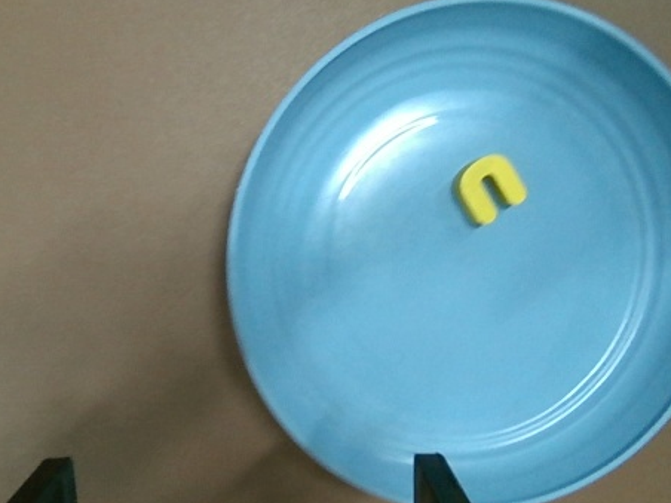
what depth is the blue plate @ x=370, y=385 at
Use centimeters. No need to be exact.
Its depth is about 24 centimeters.
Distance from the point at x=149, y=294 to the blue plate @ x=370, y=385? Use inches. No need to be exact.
approx 4 inches
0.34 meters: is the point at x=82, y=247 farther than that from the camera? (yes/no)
No.
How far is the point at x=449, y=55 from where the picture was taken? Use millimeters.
226 millimeters or so.
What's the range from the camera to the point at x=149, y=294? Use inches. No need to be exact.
Roughly 9 inches from the viewpoint.
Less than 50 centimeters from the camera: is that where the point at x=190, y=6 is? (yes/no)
Yes.
